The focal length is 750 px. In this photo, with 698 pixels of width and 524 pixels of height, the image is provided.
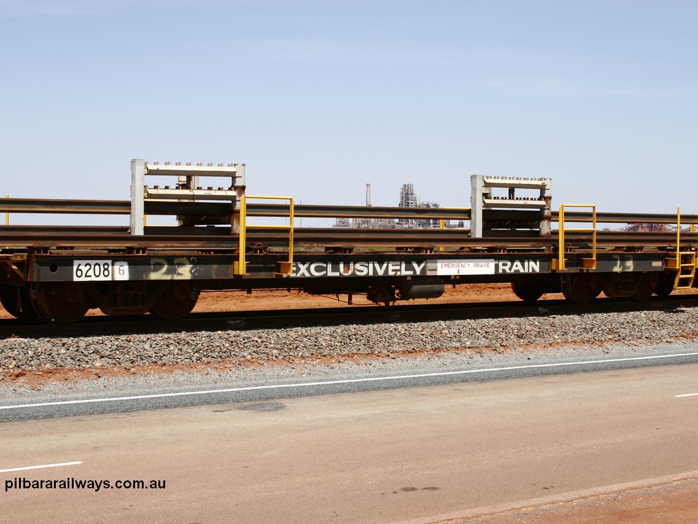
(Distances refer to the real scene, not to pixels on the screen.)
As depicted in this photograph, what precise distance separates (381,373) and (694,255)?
373 inches

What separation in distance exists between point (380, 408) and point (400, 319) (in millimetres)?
5603

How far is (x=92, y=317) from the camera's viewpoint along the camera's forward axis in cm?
1395

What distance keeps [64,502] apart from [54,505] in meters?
0.07

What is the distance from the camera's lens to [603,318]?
14771 mm

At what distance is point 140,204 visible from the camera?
1190 cm

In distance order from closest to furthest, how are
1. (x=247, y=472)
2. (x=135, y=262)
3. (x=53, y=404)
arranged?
1. (x=247, y=472)
2. (x=53, y=404)
3. (x=135, y=262)

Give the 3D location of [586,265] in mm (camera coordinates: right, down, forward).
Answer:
(4831, 63, 15350)

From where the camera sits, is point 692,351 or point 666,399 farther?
point 692,351

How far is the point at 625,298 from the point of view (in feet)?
57.7

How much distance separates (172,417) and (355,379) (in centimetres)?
296

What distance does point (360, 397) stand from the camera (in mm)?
9242

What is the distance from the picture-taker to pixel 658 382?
1015cm

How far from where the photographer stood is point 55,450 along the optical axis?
6.84m

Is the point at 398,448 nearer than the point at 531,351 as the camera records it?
Yes

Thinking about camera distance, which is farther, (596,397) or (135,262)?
(135,262)

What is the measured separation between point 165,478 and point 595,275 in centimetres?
1257

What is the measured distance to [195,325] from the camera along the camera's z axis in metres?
12.5

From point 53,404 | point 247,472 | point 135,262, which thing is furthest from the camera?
point 135,262

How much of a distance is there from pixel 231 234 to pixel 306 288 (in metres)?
2.07

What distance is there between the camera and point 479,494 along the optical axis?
19.0 ft

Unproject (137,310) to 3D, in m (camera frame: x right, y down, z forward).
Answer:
(-3.50, 0.80, 12.49)

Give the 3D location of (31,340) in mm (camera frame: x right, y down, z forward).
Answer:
(-4601, 1139, 10947)
